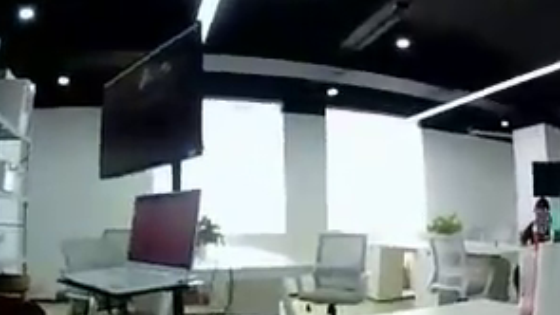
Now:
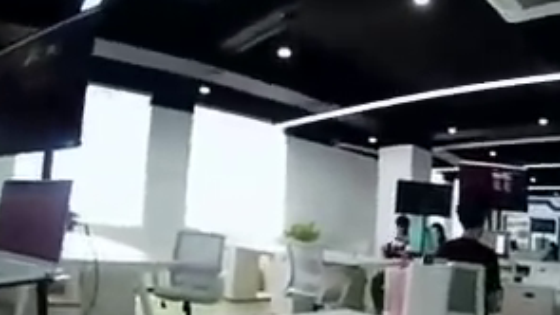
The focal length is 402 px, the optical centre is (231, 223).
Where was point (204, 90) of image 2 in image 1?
[332, 91]
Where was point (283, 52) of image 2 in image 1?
[402, 43]
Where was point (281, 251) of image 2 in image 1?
[425, 246]
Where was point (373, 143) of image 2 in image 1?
[505, 126]
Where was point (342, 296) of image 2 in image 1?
[486, 288]
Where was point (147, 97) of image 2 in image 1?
[277, 106]
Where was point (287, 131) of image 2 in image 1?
[421, 124]
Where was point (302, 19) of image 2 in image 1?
[414, 7]
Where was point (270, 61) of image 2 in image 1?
[392, 54]
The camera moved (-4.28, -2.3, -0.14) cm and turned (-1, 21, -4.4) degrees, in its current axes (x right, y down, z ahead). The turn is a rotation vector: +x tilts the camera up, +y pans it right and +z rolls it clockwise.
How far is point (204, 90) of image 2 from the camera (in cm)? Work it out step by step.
Match in image 1: (332, 91)
Lens distortion: too large to triangulate
Depth by eye ≈ 525.3 cm
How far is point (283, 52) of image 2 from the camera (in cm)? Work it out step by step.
Match in image 1: (402, 43)
Lens distortion: too large to triangulate
Depth by eye ≈ 406.5 cm
